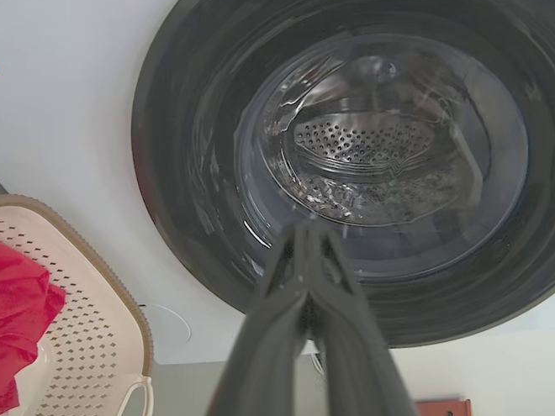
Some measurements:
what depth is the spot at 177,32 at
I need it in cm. approximately 32.9 centimeters
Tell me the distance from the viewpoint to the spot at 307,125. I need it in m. approximately 0.424 meters
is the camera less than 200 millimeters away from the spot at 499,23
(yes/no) no
